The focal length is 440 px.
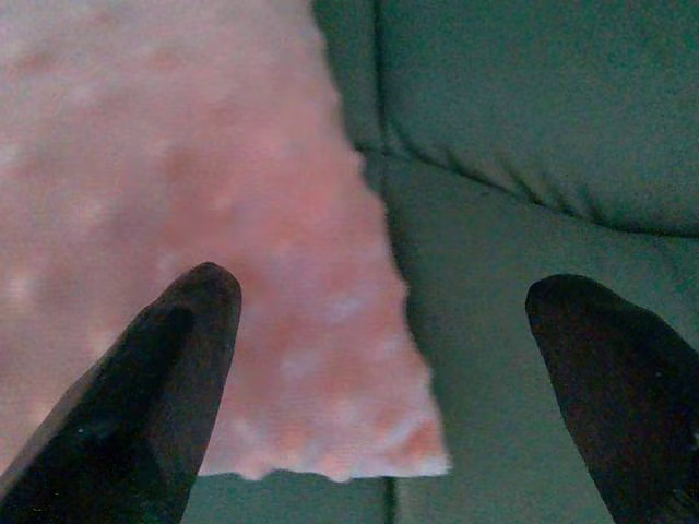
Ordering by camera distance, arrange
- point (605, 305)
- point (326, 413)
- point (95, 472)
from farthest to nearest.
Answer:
point (326, 413) > point (605, 305) > point (95, 472)

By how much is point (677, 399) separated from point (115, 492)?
0.075 meters

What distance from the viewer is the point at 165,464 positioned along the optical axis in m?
0.064

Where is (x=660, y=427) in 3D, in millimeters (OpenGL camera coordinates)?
(43, -24, -63)

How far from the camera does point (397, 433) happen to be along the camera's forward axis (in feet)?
0.437

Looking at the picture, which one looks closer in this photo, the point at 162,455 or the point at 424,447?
the point at 162,455

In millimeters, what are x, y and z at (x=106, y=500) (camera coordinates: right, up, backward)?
(-31, -30, -55)

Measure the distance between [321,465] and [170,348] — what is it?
8.0 centimetres

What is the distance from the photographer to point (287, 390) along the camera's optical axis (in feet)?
0.419

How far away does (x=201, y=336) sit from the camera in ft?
0.248

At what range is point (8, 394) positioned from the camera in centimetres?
9.8

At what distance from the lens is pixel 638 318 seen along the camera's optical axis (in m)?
0.076

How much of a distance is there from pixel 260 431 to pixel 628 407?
0.092 metres

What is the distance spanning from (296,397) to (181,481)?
59 mm

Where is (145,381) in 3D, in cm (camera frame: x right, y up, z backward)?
(-2.9, -1.7, -6.2)

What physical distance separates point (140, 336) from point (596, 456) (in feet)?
0.263

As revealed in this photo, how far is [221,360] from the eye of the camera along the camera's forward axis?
0.089 meters

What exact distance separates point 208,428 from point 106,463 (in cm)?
2.9

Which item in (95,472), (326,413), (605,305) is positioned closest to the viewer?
(95,472)

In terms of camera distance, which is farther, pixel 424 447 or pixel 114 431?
pixel 424 447

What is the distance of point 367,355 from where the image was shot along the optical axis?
138 millimetres

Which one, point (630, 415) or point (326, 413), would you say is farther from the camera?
point (326, 413)

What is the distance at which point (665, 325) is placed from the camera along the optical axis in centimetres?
7.5
